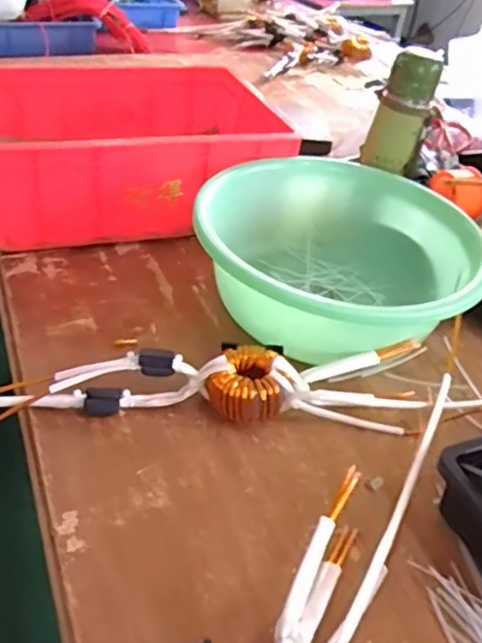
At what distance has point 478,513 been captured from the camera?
0.47m

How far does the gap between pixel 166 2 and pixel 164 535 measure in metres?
1.44

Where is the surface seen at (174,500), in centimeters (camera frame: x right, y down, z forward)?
(-5.5, 14.2, 49.7)

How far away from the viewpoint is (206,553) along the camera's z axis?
0.46m

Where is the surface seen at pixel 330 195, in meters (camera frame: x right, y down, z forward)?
(0.113, -0.160, 0.754)

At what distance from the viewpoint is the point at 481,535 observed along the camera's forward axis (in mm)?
477

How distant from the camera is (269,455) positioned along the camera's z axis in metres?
0.55

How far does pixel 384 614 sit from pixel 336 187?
476 millimetres

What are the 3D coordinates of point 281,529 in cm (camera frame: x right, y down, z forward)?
(3.0, 16.0, 48.9)

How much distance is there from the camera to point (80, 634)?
0.40 metres

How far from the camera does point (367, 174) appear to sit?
74.4 centimetres

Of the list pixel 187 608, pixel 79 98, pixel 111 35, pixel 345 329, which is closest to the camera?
pixel 187 608

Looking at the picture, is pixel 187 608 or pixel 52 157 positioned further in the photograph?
pixel 52 157

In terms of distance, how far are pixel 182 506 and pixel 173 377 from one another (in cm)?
11.7

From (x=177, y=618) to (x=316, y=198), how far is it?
50.4 cm

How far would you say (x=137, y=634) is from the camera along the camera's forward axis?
41.3 centimetres

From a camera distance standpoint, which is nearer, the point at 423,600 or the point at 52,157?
the point at 423,600

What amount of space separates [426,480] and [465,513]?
52mm

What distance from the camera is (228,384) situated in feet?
1.78

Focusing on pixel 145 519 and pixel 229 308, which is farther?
pixel 229 308

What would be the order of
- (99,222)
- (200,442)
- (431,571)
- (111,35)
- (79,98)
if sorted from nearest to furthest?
(431,571), (200,442), (99,222), (79,98), (111,35)

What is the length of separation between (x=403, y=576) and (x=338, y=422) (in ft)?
0.47

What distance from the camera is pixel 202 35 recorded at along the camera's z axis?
1521mm
